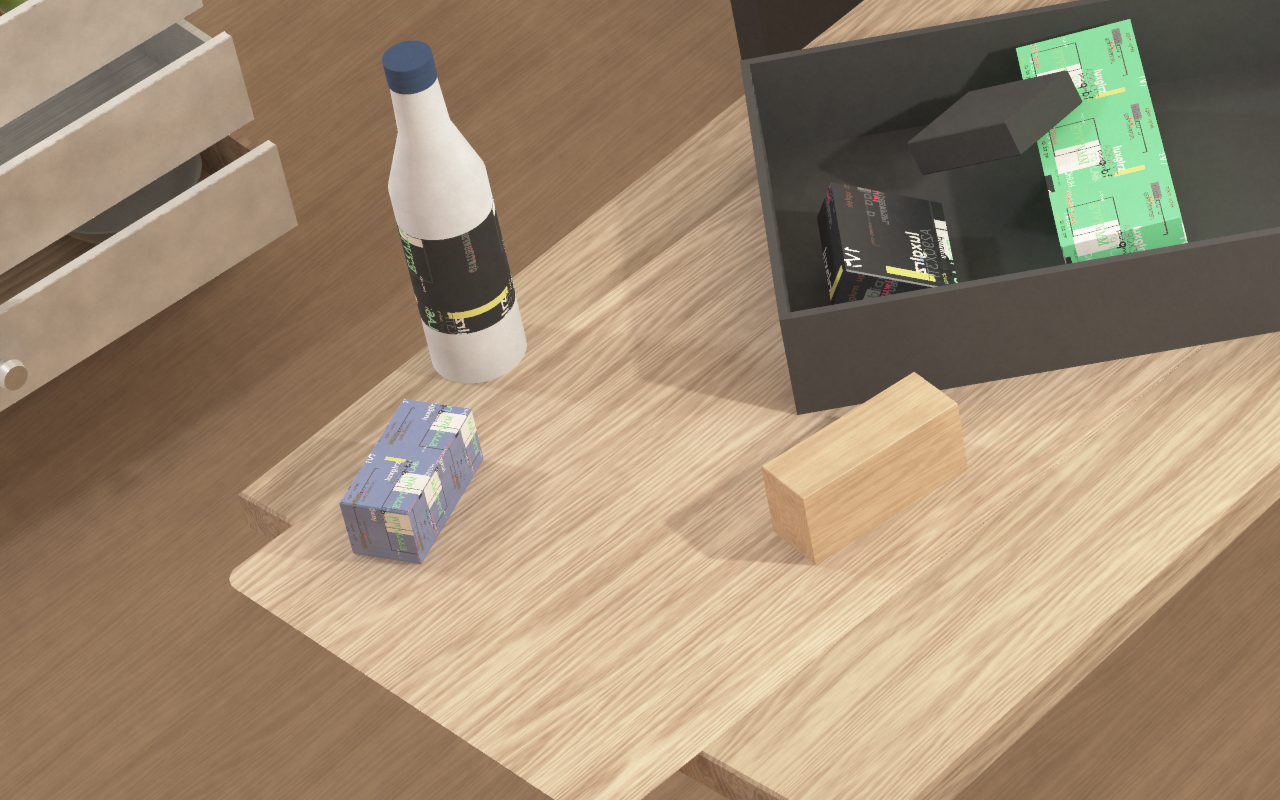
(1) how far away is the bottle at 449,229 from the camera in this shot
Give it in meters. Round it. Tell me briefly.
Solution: Estimated at 2.9m.
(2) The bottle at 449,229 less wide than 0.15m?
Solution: Yep
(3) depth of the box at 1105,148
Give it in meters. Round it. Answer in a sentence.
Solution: It's roughly 2.9m from the lens.
